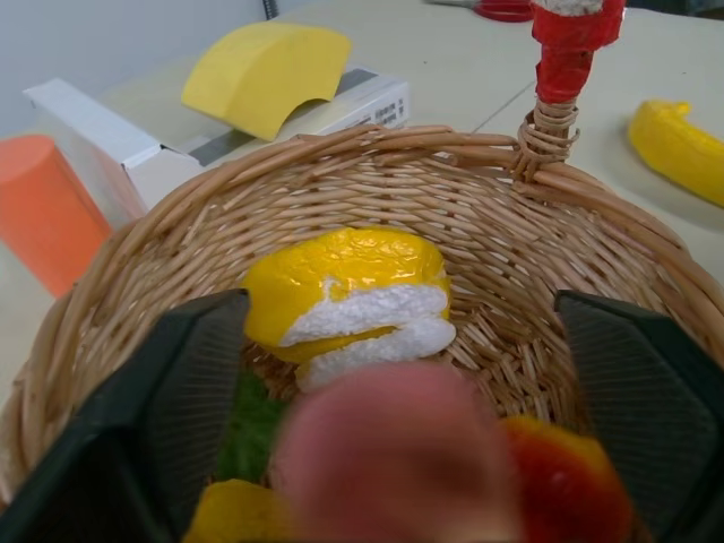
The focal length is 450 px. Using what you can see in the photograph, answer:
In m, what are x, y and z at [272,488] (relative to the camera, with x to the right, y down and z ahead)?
(-0.036, 0.087, 0.179)

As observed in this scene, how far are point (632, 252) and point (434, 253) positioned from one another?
0.074m

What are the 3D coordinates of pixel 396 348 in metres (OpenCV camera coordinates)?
(0.015, 0.032, 0.188)

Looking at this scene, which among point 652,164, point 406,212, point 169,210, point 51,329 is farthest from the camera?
point 652,164

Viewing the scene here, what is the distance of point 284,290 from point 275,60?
0.203m

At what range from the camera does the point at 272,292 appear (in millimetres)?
184

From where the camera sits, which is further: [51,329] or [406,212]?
[406,212]

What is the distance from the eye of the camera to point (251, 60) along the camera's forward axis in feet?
0.980

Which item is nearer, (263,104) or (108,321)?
(108,321)

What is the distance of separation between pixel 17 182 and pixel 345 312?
0.587ft

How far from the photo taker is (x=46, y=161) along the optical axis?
227mm

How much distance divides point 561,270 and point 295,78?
244 mm

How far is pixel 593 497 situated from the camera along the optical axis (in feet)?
0.371

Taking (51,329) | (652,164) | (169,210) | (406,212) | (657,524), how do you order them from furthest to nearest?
(652,164) > (406,212) > (169,210) > (51,329) > (657,524)

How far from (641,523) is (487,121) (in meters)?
0.357

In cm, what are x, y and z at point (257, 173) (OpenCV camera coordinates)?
(-4.0, -3.8, 17.5)

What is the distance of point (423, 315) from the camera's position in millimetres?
188

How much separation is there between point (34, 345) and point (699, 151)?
0.361 meters

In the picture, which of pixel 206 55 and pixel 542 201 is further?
pixel 206 55

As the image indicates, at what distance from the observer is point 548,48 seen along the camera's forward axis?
0.129m

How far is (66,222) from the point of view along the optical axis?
242 millimetres

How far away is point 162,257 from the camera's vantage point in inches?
6.60

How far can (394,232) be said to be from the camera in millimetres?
190
